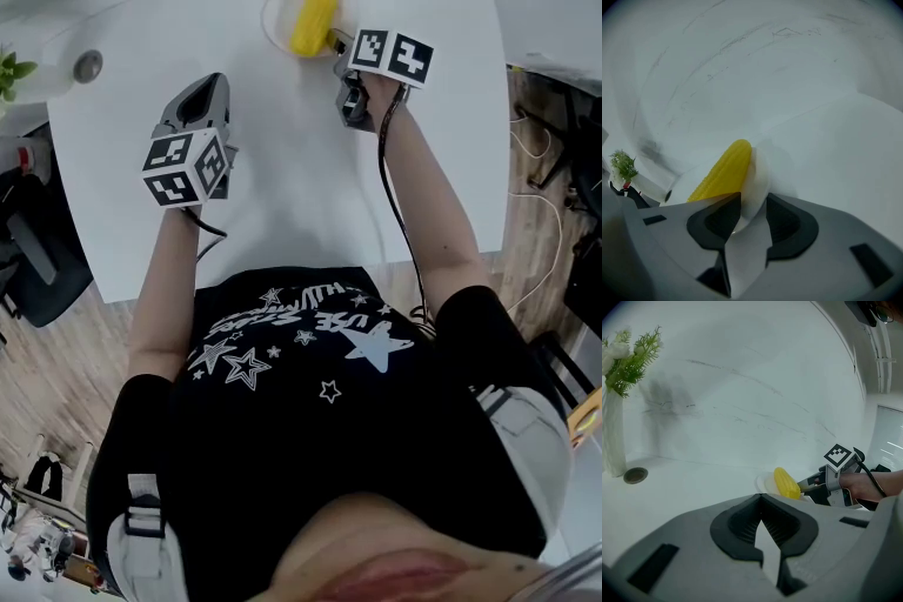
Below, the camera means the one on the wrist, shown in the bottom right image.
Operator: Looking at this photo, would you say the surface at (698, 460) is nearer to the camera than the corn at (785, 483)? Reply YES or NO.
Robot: NO
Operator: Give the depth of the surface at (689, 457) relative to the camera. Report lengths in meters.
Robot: Around 0.275 meters
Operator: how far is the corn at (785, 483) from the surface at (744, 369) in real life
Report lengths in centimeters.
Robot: Around 38.2 centimeters
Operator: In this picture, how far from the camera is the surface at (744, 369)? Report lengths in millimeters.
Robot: Around 229 millimeters
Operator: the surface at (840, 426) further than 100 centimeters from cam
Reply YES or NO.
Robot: NO
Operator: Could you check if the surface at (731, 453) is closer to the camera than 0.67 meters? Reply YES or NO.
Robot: YES
